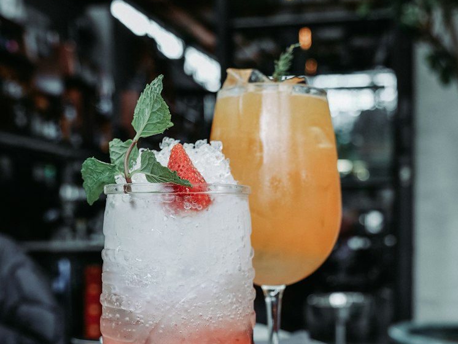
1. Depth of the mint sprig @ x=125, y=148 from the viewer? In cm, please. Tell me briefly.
It's about 38.9 centimeters away.
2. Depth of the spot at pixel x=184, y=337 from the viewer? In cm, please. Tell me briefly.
It's about 38.4 centimeters away.
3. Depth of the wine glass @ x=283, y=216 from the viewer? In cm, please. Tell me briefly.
It's about 49.9 centimeters away.
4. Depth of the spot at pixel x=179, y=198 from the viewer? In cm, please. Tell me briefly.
It's about 37.9 centimeters away.
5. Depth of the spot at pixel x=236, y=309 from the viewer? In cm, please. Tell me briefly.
It's about 40.1 centimeters away.
